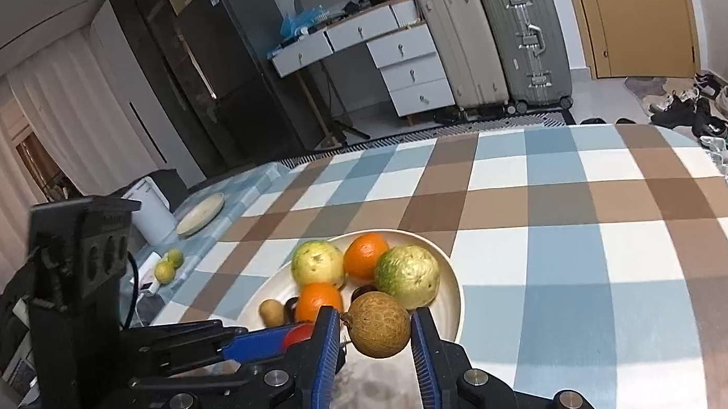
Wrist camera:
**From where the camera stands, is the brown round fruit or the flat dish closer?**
The brown round fruit is closest.

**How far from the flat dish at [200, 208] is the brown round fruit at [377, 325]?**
Roughly 1.024 m.

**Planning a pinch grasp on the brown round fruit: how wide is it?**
Looks like 0.028 m.

